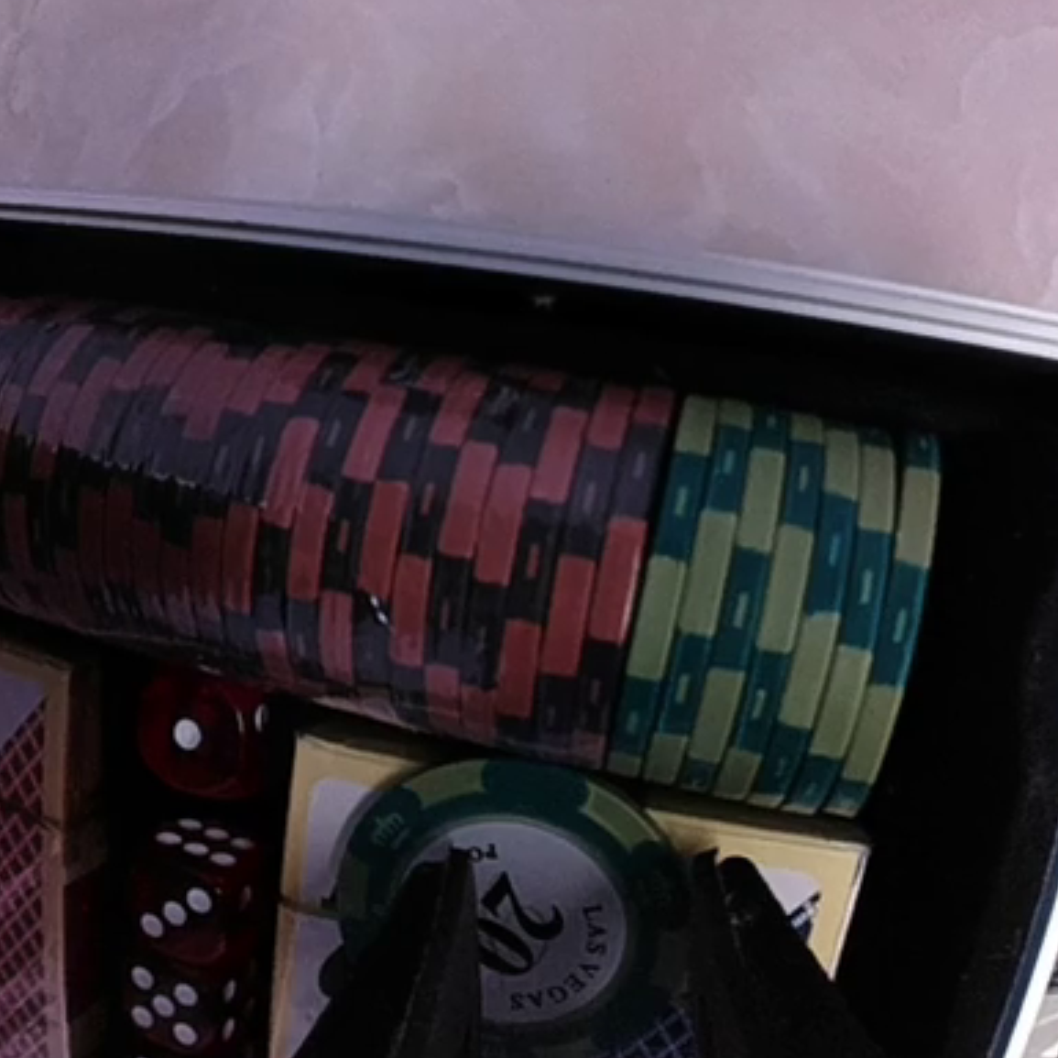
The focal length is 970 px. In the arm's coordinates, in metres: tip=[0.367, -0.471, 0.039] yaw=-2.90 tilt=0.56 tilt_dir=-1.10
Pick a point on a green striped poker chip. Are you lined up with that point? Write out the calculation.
Green striped poker chip: at (916, 520)
Spot straight below the gripper: (583, 895)
Error right in the picture: about 0.031 m
Error up in the picture: about 0.040 m
Picture right, in the arm's axes = (cos(yaw), sin(yaw)) = (cos(-2.90), sin(-2.90)) = (-0.971, -0.239)
Picture up, in the arm's axes = (-sin(yaw), cos(yaw)) = (0.239, -0.971)
Move = error right * picture right + error up * picture up = 0.031 * (-0.971, -0.239) + 0.040 * (0.239, -0.971) = (-0.021, -0.046) m
New position = tip + move = (0.367, -0.471) + (-0.021, -0.046) = (0.346, -0.517) m
Distance to move = sqrt((-0.021)^2 + (-0.046)^2) = 0.051 m
Lined up (within 0.02 m)? 0.051 >= 0.02, so no
